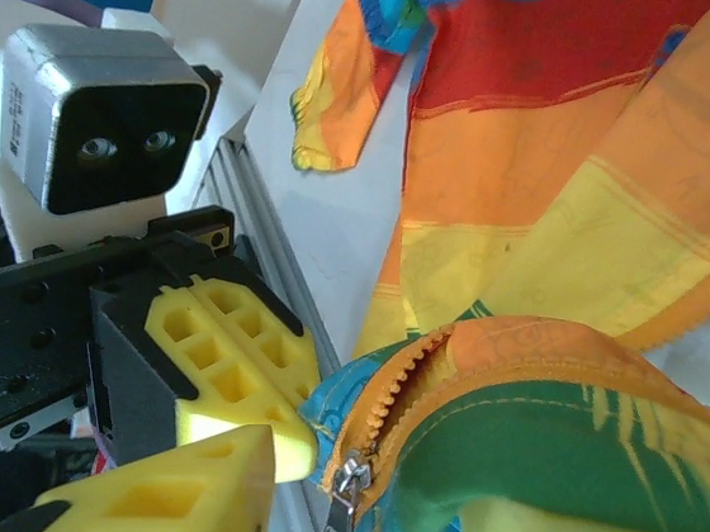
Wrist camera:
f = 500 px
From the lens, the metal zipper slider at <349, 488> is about 11.7 cm away.
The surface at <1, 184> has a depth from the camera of 14.4 cm.
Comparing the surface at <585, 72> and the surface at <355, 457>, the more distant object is the surface at <585, 72>.
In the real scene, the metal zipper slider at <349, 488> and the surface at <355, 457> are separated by 0.7 cm, point to point.
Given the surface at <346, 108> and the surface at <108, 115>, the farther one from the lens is the surface at <346, 108>.
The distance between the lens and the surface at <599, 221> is 15.5 cm.
